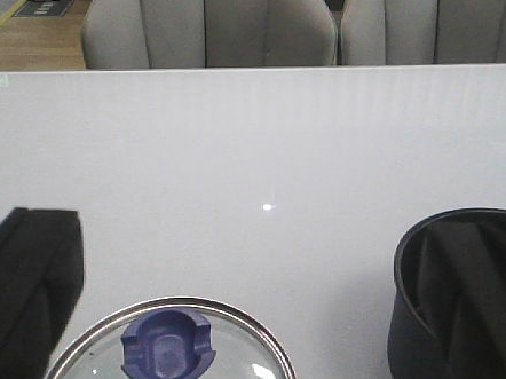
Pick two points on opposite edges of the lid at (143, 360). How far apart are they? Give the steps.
Real size ≈ 16.5 cm
Endpoints: (56, 360), (289, 360)
Size in the image = 289 − 56 = 233 px
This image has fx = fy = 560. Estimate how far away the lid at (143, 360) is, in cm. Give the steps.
Depth = focal length × real size ÷ size in the image = 560 × 16.5 ÷ 233 = 39.7 cm
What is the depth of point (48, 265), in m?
0.084
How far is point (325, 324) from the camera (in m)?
0.436
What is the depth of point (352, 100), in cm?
81.0
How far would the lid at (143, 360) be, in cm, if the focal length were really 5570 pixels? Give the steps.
Depth = focal length × real size ÷ size in the image = 5570 × 16.5 ÷ 233 = 394.4 cm
